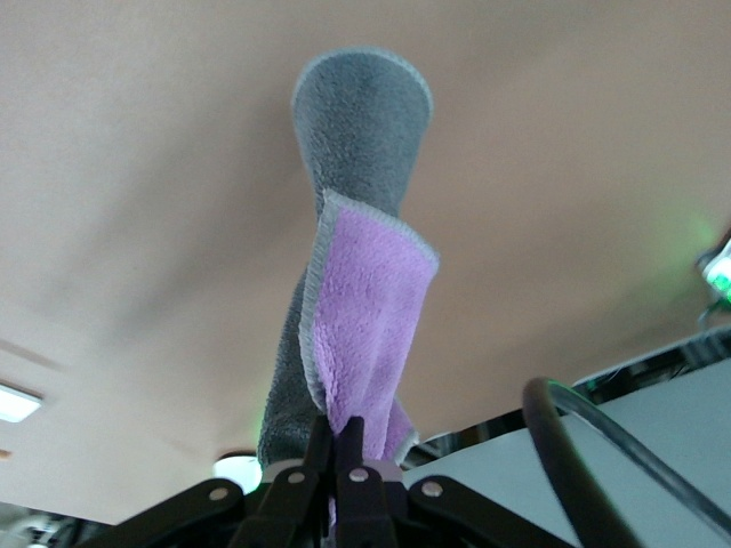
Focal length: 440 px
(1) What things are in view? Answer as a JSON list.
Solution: ["grey and purple cloth", "black gripper", "ceiling", "ceiling lights", "green-glowing light", "black curved tube", "pale blue panel"]
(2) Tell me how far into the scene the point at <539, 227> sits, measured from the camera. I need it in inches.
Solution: 21.6
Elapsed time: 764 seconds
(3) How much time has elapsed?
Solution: 764 seconds
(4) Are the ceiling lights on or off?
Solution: The ceiling lights are on.
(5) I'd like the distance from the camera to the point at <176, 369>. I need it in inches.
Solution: 28.3
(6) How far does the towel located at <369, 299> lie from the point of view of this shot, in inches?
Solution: 6.5
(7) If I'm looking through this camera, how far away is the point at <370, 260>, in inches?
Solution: 6.6
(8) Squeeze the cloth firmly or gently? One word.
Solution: Firmly
